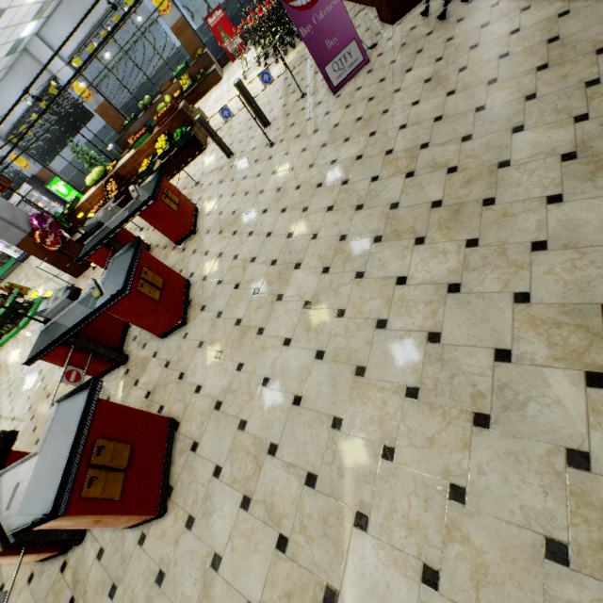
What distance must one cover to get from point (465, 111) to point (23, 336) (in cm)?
1214

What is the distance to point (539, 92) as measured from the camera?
2896 millimetres

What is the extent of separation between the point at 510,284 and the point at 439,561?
1781mm

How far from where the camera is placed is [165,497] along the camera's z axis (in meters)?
2.82

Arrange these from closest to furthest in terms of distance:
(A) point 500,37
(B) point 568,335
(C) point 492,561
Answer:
(C) point 492,561
(B) point 568,335
(A) point 500,37

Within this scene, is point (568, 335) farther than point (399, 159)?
No

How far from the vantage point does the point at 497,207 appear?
252cm

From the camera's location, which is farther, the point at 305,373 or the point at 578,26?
the point at 578,26

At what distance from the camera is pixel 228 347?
3.53 meters

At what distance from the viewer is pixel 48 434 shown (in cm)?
275

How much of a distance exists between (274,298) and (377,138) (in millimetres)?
2557

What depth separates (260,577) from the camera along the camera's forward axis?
2082 mm

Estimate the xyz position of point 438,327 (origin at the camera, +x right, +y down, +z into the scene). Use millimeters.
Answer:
(1037, 196, 2281)

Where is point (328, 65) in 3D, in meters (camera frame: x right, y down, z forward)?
(0.47, -4.11, 5.25)

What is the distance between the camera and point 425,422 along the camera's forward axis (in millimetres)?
2006

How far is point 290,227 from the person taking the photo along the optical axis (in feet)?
13.4

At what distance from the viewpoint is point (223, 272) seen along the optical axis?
4457 millimetres

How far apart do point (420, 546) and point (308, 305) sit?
2064mm

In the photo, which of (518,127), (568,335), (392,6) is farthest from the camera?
(392,6)

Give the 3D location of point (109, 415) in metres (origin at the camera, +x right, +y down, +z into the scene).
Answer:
(-1.76, 1.04, 2.76)

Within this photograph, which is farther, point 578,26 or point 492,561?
point 578,26

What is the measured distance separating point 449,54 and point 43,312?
269 inches

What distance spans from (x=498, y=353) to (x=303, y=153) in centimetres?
431
